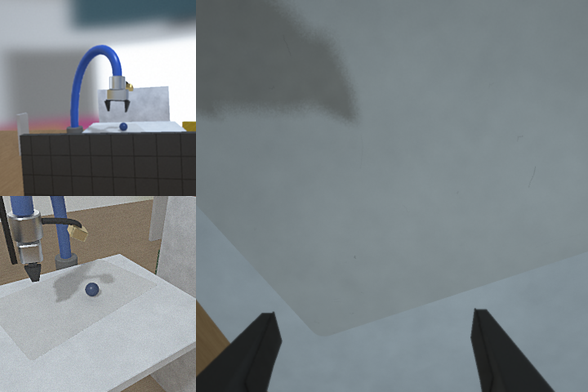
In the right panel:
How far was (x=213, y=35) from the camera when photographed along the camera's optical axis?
0.642 feet

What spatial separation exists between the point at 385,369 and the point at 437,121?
9.93 inches

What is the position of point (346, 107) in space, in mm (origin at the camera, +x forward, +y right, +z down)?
(210, -28, -54)

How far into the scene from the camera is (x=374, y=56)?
19.4 centimetres

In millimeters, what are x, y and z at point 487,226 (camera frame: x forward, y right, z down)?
(244, 69, 22)

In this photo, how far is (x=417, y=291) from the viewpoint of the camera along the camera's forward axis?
0.280 meters

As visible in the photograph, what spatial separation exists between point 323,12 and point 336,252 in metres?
0.164

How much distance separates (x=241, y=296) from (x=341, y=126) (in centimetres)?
18.3

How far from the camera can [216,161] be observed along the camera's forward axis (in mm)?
235

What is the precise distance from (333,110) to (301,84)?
0.023 m

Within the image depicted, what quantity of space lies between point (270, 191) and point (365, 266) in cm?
9.2

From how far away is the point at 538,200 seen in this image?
23.1 cm

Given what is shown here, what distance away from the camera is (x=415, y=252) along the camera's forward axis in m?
0.261

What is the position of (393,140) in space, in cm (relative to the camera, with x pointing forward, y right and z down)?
(21.8, 0.1, -3.6)

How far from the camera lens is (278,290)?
291 mm

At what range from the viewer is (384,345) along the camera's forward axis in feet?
1.042

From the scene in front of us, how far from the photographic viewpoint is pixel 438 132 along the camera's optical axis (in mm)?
213
